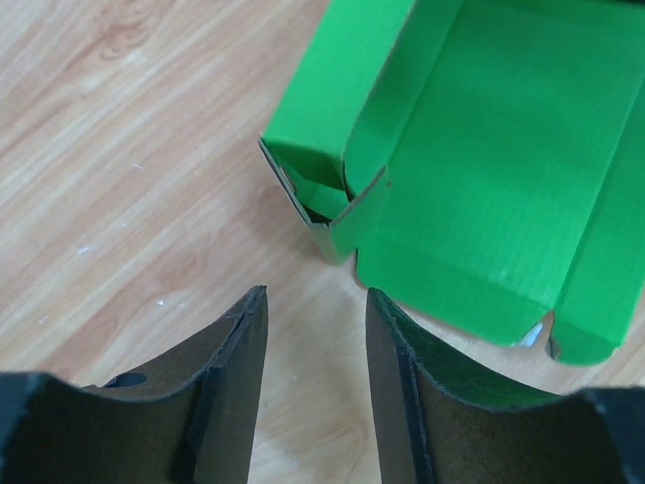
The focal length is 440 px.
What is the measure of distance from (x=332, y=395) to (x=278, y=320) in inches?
1.44

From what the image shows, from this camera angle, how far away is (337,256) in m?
0.162

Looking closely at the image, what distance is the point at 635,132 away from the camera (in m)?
0.177

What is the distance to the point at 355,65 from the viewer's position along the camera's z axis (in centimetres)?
10.5

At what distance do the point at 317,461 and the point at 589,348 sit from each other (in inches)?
4.51

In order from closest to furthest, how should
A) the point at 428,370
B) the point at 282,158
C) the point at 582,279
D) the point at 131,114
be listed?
the point at 428,370 < the point at 282,158 < the point at 582,279 < the point at 131,114

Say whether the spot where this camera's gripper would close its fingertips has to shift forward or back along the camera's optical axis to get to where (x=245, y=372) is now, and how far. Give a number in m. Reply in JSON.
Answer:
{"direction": "back", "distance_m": 0.048}

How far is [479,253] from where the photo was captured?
0.570ft

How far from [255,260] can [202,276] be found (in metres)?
0.023

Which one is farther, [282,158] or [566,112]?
[566,112]

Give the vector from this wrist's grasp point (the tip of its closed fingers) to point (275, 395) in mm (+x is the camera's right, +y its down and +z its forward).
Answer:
(-16, 42, 23)

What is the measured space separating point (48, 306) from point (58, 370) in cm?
2.7

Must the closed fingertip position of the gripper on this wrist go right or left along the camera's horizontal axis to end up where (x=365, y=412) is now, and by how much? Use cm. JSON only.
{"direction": "right", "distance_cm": 1.9}

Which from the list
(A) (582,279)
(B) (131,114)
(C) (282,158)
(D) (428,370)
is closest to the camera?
(D) (428,370)

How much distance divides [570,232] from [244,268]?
132mm

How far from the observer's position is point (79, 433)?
38mm

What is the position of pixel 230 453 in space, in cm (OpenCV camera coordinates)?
(-1.8, 4.2, 8.6)

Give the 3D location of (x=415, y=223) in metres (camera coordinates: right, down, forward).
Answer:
(0.038, -0.008, 0.177)

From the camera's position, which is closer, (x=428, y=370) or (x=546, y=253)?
(x=428, y=370)

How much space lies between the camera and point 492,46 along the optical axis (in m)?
0.186

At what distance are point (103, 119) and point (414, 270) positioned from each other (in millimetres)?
149

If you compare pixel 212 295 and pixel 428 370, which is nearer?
pixel 428 370

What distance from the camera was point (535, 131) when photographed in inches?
7.07

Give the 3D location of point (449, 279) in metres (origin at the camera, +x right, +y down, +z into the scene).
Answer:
(0.051, 0.015, 0.174)

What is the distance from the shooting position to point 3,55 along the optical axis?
194 millimetres

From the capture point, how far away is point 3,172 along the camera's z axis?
187 millimetres

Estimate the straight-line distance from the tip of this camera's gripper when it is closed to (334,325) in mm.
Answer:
31
